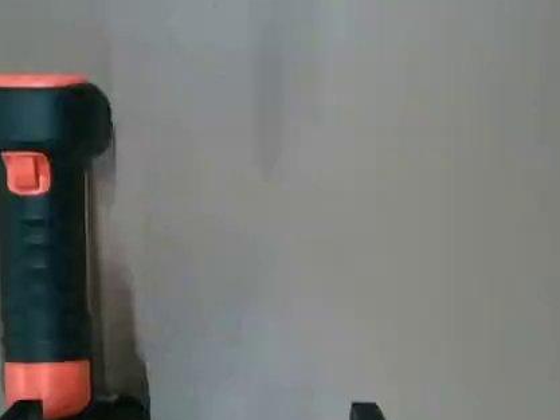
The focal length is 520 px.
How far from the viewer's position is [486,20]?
255 millimetres

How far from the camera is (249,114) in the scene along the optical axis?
0.797ft

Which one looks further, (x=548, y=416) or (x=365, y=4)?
(x=548, y=416)

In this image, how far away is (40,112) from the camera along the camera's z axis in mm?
163

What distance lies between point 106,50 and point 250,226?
0.103 metres

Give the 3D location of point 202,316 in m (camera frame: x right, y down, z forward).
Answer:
(-0.038, 0.052, 0.252)

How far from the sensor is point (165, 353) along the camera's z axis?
25.1 centimetres

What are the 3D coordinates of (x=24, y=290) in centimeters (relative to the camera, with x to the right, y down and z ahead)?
(-9.0, 2.8, 17.4)

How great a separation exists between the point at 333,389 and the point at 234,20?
0.615 feet

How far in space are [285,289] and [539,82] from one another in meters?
0.156

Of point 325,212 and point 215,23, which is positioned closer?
point 215,23

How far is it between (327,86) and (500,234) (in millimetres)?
116

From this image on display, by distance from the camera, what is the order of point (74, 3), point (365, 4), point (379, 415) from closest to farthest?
point (379, 415), point (74, 3), point (365, 4)

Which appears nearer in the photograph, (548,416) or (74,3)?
(74,3)

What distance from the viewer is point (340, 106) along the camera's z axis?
0.250 m

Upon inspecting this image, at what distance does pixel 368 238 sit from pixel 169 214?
0.098 m

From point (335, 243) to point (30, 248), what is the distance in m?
0.142

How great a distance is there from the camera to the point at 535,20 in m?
0.259

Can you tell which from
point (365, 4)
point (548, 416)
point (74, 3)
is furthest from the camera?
point (548, 416)

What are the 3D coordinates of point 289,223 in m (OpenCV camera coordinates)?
(0.004, 0.007, 0.254)

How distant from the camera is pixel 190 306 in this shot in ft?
0.821

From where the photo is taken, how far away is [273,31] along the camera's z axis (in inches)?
9.44

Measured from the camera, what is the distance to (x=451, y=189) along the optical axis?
0.265 m
